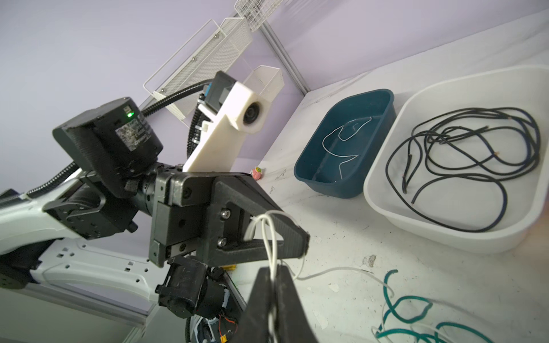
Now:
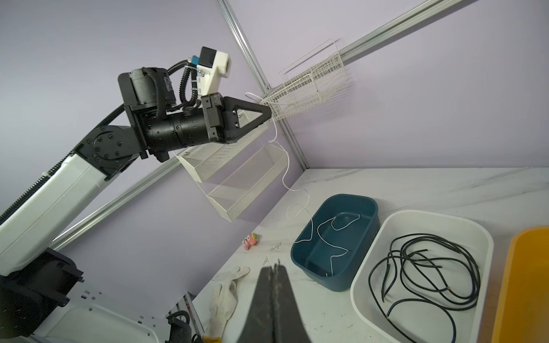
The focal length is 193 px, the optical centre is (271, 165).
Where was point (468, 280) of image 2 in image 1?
[522, 145]
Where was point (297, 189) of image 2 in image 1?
[298, 116]
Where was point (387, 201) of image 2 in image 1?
[404, 93]
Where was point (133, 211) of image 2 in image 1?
hidden
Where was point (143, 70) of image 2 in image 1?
moved
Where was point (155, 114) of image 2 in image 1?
moved
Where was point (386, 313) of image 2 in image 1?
[409, 202]
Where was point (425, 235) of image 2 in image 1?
[457, 113]
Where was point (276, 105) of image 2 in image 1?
[257, 11]
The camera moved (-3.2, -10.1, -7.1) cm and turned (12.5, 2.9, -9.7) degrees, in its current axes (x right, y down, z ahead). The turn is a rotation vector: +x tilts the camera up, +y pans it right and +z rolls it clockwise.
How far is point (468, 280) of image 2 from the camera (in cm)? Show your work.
In image 1: (522, 145)
Lens distortion: small, but non-square pixels can throw off triangulation
Depth by eye ≈ 33.1 cm
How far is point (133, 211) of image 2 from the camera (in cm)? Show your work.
In image 1: hidden, so can't triangulate
Depth by eye ≈ 61.0 cm
